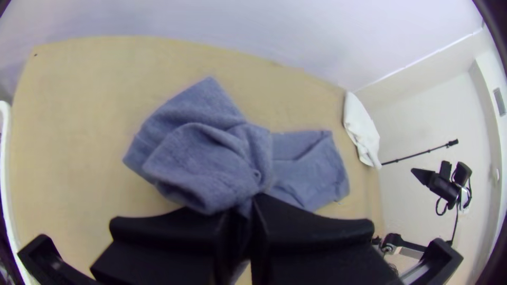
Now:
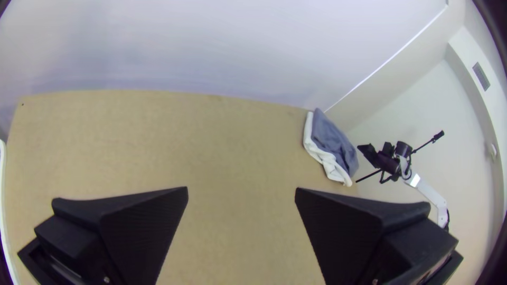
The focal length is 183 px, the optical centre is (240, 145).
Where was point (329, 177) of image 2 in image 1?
[360, 159]
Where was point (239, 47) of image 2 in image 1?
[297, 15]
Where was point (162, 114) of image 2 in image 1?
[219, 71]
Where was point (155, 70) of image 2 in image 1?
[203, 23]
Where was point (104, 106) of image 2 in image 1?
[148, 54]
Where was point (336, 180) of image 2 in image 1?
[365, 164]
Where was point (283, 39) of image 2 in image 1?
[339, 17]
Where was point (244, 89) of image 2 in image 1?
[288, 58]
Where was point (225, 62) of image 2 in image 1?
[279, 26]
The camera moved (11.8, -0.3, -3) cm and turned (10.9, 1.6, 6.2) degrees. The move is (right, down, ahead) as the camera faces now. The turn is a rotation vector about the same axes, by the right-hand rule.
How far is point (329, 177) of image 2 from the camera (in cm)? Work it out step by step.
In image 1: (360, 159)
Lens distortion: too large to triangulate
Estimated depth ≈ 61.1 cm
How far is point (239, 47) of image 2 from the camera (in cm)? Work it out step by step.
In image 1: (297, 15)
Lens distortion: too large to triangulate
Estimated depth ≈ 50.6 cm
